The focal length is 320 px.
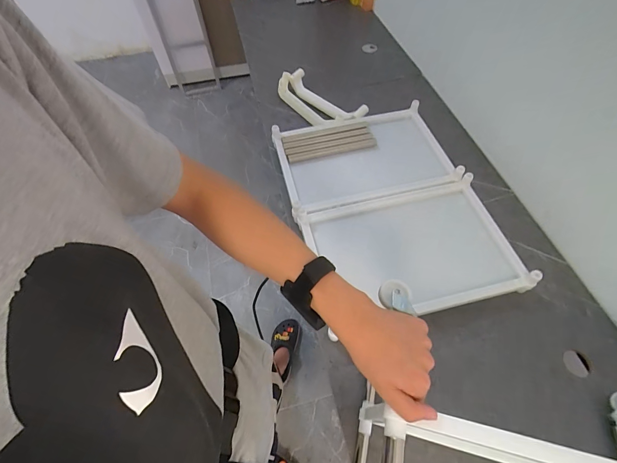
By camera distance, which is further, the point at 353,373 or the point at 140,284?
the point at 353,373

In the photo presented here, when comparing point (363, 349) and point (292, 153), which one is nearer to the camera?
point (363, 349)

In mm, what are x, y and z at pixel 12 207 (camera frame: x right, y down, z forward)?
(-147, -12, 159)

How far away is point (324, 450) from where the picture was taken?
1.15m

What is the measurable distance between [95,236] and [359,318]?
0.814ft

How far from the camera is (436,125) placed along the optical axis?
3.497ft

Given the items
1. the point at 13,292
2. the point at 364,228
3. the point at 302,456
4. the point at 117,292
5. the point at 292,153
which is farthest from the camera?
the point at 302,456

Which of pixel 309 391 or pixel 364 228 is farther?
pixel 309 391

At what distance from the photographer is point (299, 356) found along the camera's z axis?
1.30 metres

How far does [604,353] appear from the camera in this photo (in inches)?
24.63

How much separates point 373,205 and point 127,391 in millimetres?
659

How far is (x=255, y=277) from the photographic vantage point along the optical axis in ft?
4.71

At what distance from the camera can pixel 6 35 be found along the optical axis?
185mm

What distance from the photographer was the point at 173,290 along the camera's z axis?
0.951 feet

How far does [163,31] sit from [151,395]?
2047mm

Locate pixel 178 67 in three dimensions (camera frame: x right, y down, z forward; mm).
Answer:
(-765, -963, 1877)

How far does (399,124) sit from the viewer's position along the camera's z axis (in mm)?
922

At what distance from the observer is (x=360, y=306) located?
0.34 meters

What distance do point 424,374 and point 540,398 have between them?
0.45 m

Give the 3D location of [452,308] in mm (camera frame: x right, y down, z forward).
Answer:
(302, 162, 669)

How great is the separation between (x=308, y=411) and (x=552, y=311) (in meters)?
0.91

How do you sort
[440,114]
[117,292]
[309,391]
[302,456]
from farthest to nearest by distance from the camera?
[309,391] → [302,456] → [440,114] → [117,292]

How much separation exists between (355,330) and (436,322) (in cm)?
39.8
